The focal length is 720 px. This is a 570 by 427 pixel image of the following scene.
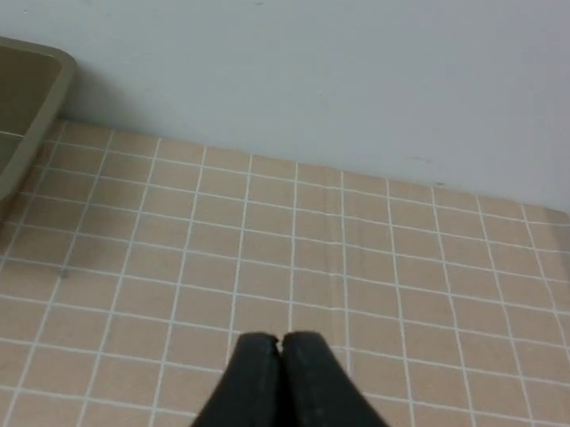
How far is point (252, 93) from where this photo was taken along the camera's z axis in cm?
71.0

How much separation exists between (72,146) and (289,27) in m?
0.244

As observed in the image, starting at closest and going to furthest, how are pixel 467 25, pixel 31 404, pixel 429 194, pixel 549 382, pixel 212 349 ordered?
pixel 31 404, pixel 212 349, pixel 549 382, pixel 467 25, pixel 429 194

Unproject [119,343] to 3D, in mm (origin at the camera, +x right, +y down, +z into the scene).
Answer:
(-127, 100, 554)

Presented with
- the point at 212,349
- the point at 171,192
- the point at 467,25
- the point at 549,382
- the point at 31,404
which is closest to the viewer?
the point at 31,404

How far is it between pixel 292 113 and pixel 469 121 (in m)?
0.173

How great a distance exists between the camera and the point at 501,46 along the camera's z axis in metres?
0.658

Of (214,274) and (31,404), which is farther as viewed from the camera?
(214,274)

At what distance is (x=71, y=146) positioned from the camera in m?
0.710

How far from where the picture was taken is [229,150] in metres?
0.754

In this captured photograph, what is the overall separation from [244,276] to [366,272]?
113 millimetres

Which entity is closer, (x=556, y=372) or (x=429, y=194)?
(x=556, y=372)

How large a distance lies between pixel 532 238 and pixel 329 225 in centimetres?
20.9

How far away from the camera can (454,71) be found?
0.678 m

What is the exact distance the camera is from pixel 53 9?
661 millimetres

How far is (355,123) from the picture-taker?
28.58 inches

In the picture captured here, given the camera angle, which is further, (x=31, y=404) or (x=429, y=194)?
(x=429, y=194)

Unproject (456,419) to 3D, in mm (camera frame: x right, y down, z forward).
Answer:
(131, 157, 564)

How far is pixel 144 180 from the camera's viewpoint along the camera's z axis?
693 mm

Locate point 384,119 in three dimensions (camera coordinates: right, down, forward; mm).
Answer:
(99, -93, 721)

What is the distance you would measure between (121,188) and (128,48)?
13.5cm

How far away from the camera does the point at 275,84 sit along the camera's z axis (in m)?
0.700

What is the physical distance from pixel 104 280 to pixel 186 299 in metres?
0.070
